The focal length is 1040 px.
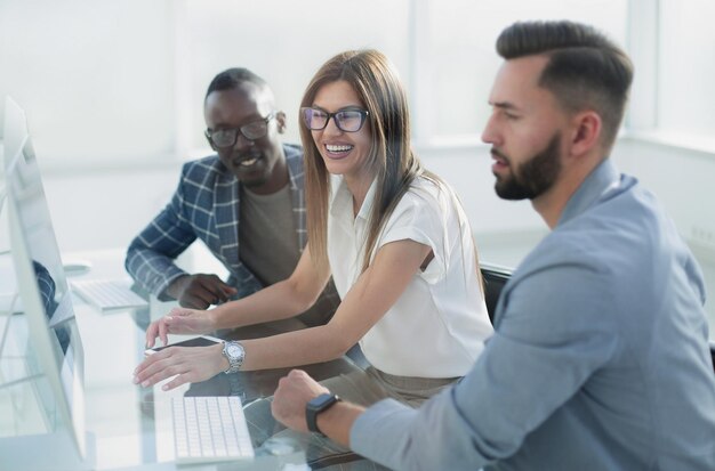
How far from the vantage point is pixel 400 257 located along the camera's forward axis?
1982mm

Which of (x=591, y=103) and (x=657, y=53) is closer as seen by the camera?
(x=591, y=103)

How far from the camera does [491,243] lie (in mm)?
6730

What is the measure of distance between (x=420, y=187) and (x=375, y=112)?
7.4 inches

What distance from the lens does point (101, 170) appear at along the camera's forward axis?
19.6 feet

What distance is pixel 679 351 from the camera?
4.46ft

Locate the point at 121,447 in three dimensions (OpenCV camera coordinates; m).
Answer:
(-0.39, 0.35, 1.72)

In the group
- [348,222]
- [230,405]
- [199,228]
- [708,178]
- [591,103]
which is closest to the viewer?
[591,103]

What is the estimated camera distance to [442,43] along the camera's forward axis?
21.7ft

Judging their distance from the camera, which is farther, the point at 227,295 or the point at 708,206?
the point at 708,206

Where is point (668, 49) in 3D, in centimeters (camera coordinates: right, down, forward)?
(201, -120, 670)

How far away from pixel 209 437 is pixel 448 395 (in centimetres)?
51

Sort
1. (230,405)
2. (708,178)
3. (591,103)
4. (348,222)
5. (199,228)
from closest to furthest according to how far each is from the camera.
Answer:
(591,103), (230,405), (348,222), (199,228), (708,178)

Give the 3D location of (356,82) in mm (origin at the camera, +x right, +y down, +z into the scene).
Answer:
(-1, -316, 2145)

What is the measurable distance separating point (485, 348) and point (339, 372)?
0.73 metres

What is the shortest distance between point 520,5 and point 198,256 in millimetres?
4166

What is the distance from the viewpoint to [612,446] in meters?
1.38

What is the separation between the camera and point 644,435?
1.36 meters

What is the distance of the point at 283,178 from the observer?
9.48 feet

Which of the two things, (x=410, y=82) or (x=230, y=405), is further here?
(x=410, y=82)

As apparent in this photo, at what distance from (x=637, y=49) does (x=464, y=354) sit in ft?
17.1

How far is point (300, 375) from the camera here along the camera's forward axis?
1.66 m

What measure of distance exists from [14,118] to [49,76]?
4.05m
